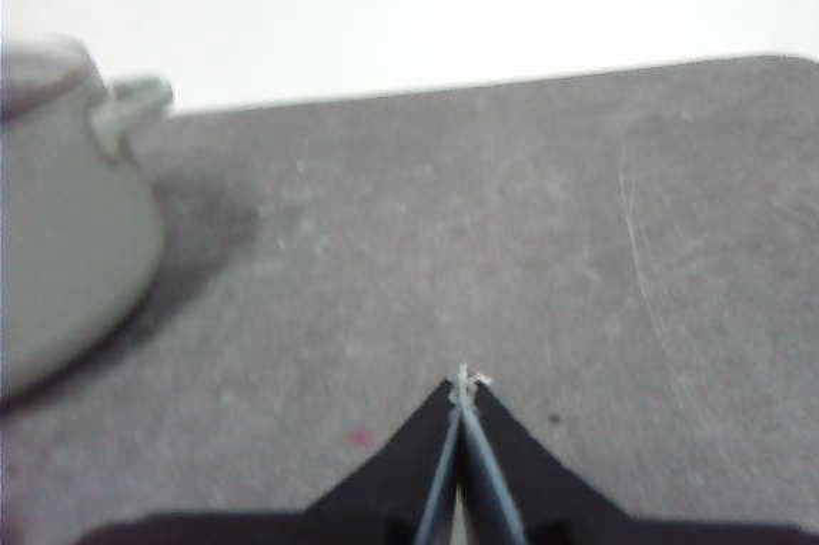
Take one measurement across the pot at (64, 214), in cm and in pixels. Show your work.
Physical size ≈ 16.8 cm
Edges: (85, 52), (85, 351)
Apparent size = 351 − 52 = 299 px
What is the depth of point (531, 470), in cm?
9.2
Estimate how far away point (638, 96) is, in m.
0.664
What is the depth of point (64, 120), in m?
0.313
